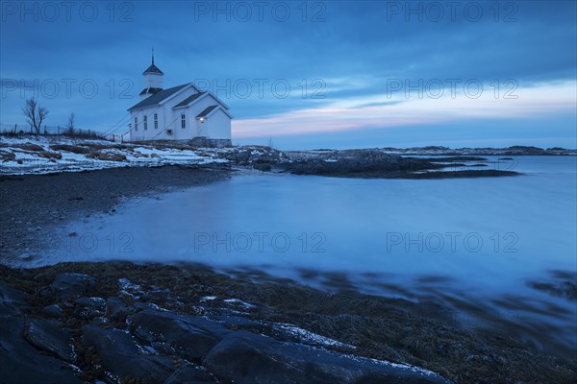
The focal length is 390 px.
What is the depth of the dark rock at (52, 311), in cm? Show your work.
Endpoints: (43, 311), (63, 311)
Real span ≈ 15.7 cm
Span in the image = 63 − 43 = 20 px
Depth = focal length × real span ÷ span in the image = 390 × 15.7 ÷ 20 = 306.1 cm
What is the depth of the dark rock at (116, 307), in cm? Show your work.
Endpoints: (117, 298), (117, 320)
Real span ≈ 18.0 cm
Span in the image = 320 − 298 = 22 px
Depth = focal length × real span ÷ span in the image = 390 × 18.0 ÷ 22 = 319.1 cm
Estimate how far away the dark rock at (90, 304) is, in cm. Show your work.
Endpoints: (75, 300), (105, 305)
Real span ≈ 25.7 cm
Span in the image = √((105 − 75)² + (305 − 300)²) = 30 px
Depth = focal length × real span ÷ span in the image = 390 × 25.7 ÷ 30 = 334.1 cm
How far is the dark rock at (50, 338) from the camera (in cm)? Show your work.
Endpoints: (24, 329), (76, 354)
Real span ≈ 37.1 cm
Span in the image = √((76 − 24)² + (354 − 329)²) = 58 px
Depth = focal length × real span ÷ span in the image = 390 × 37.1 ÷ 58 = 249.5 cm
